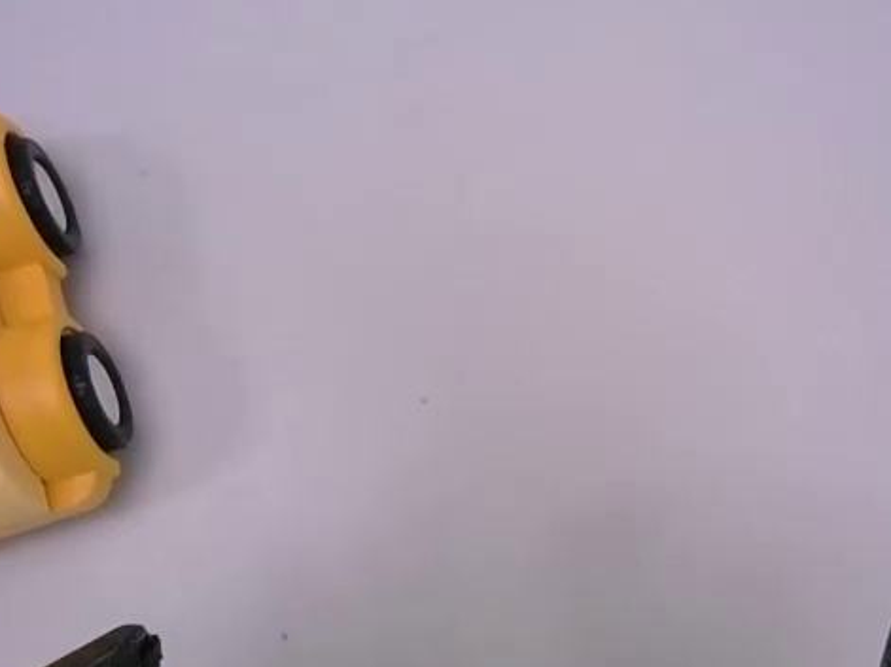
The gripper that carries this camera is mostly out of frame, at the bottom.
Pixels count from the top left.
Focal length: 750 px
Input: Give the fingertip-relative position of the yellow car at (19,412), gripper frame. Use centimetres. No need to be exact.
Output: 9 centimeters to the left; 1 centimeter up; 5 centimeters forward
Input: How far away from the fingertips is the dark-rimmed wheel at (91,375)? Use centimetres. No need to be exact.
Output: About 11 centimeters
